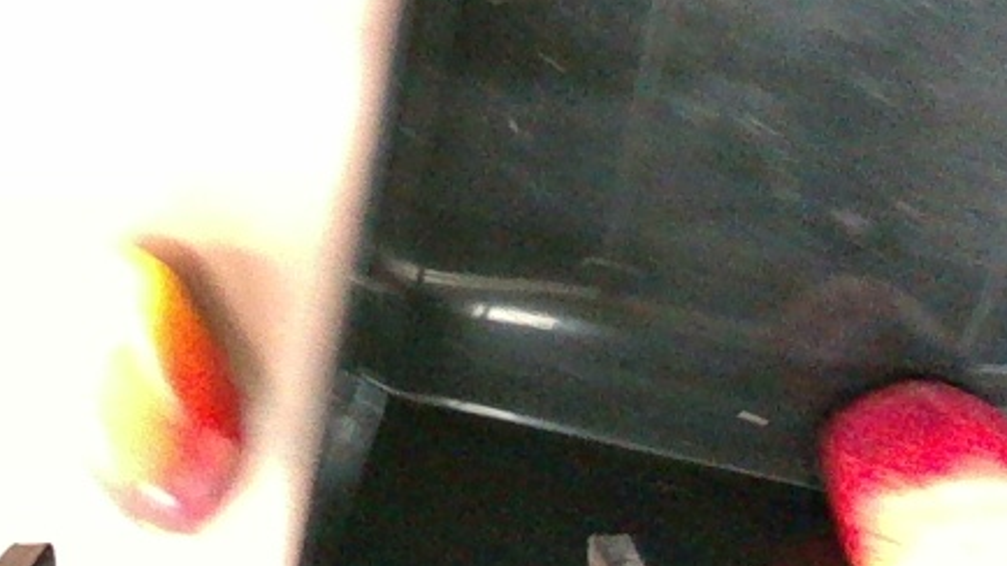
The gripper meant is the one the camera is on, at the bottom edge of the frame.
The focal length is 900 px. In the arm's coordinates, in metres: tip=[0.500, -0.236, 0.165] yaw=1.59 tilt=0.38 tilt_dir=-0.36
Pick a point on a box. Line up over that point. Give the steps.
Box: pixel (402, 209)
Spot straight below the gripper: (427, 180)
Error right in the image: about -0.009 m
Error up in the image: about -0.012 m
Image right, in the arm's axes = (cos(yaw), sin(yaw)) = (cos(1.59), sin(1.59)) = (-0.019, 1.000)
Image up, in the arm's axes = (-sin(yaw), cos(yaw)) = (-1.000, -0.019)
Move = error right * image right + error up * image up = -0.009 * (-0.019, 1.000) + (-0.012) * (-1.000, -0.019) = (0.012, -0.009) m
Goal = tip + move = (0.500, -0.236) + (0.012, -0.009) = (0.512, -0.245) m
Length of the move = sqrt(0.012^2 + (-0.009)^2) = 0.015 m
Lined up before the move (within 0.02 m)? 0.015 < 0.02, so yes
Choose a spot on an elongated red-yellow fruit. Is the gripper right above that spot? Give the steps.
Elongated red-yellow fruit: pixel (168, 383)
Spot straight below the gripper: (427, 180)
Error right in the image: about -0.090 m
Error up in the image: about -0.066 m
Image right, in the arm's axes = (cos(yaw), sin(yaw)) = (cos(1.59), sin(1.59)) = (-0.019, 1.000)
Image up, in the arm's axes = (-sin(yaw), cos(yaw)) = (-1.000, -0.019)
Move = error right * image right + error up * image up = -0.090 * (-0.019, 1.000) + (-0.066) * (-1.000, -0.019) = (0.068, -0.089) m
Goal = tip + move = (0.500, -0.236) + (0.068, -0.089) = (0.568, -0.325) m
Length of the move = sqrt(0.068^2 + (-0.089)^2) = 0.112 m
Lined up (within 0.02 m)? 0.112 >= 0.02, so no
